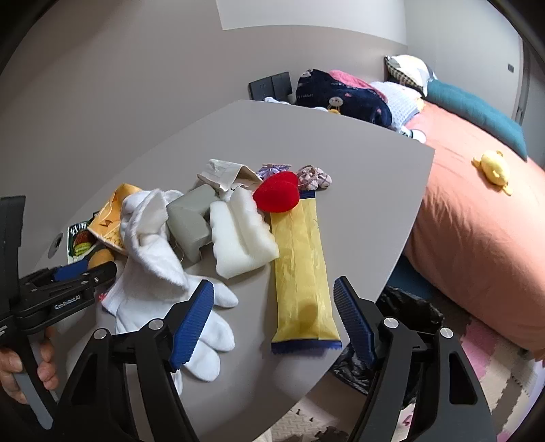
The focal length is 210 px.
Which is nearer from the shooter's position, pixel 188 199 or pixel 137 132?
pixel 188 199

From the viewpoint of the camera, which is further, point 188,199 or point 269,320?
point 188,199

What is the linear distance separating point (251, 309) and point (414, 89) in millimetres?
1874

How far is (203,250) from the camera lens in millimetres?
197

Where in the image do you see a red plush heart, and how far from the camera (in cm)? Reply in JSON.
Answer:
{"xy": [278, 192], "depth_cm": 19.1}

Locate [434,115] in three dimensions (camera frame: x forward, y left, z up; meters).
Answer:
(0.940, -1.096, 0.771)

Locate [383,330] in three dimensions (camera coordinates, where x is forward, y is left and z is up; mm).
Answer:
(68, -44, -41)

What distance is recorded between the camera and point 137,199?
17.6 cm

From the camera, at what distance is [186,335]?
0.073 m

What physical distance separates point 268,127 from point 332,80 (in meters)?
0.367

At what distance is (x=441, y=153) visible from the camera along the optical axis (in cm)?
66.7

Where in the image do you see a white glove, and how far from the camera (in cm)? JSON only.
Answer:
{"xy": [218, 333], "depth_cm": 14.0}

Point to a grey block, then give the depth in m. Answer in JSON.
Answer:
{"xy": [189, 221], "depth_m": 0.182}

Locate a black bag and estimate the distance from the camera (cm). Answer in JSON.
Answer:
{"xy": [409, 313], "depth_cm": 62.0}

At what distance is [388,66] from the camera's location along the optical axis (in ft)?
3.511

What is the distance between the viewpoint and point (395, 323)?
0.069 m

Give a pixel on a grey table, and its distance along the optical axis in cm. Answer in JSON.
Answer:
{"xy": [375, 190], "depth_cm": 21.3}

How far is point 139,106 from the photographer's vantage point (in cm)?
32.3

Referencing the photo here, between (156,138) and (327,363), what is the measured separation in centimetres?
50.7

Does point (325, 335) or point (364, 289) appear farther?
point (364, 289)

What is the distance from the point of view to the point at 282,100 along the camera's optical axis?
59.7 centimetres

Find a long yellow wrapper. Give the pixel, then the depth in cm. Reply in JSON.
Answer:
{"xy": [300, 272], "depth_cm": 15.0}

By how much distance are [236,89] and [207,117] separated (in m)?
0.126
